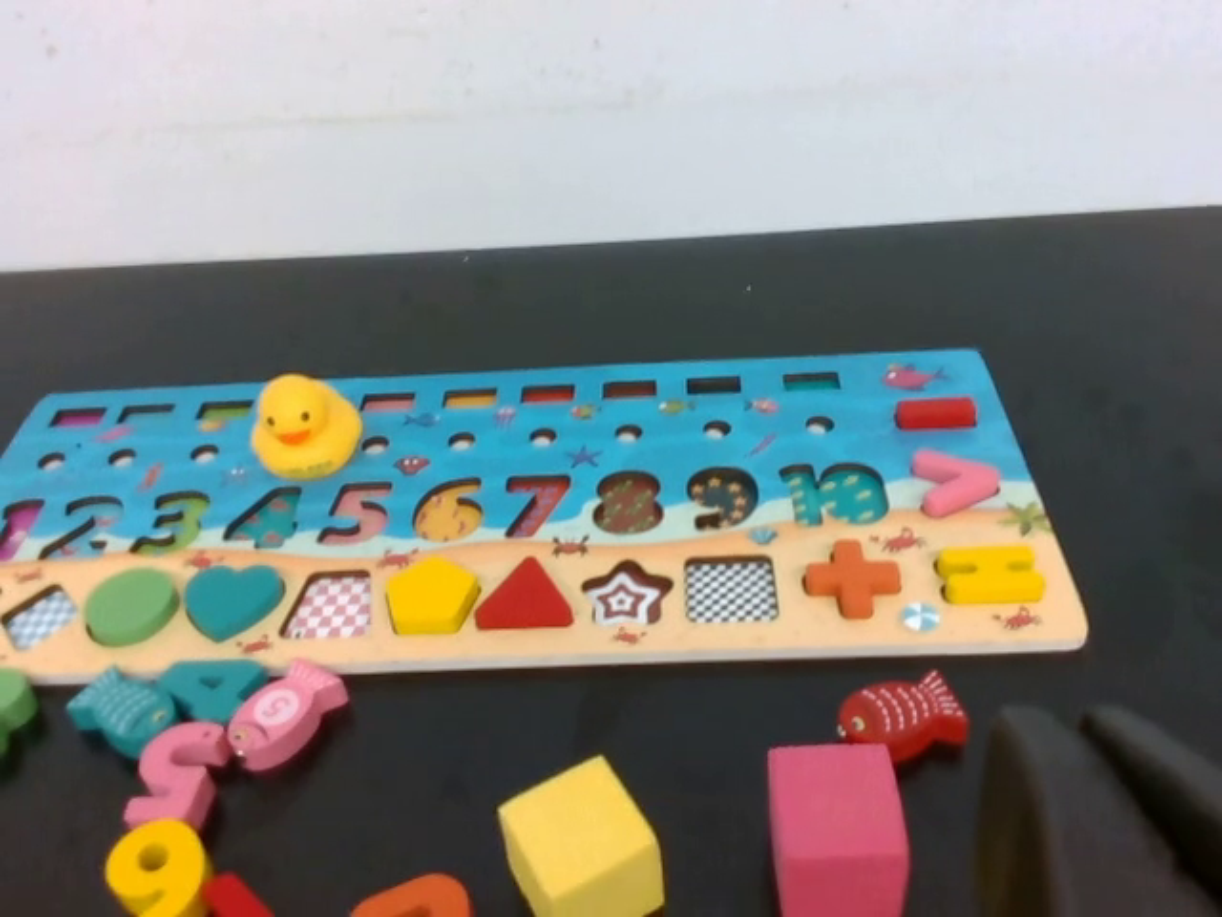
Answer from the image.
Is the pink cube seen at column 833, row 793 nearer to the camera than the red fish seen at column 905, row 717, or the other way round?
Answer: pink cube
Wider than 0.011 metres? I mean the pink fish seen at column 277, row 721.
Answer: yes
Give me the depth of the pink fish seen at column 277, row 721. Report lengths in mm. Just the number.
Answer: 390
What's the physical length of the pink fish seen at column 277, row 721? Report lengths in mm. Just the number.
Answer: 40
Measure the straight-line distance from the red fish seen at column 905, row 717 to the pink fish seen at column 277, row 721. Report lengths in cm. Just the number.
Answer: 20.6
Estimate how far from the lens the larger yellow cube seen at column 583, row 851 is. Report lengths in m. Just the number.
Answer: 0.310
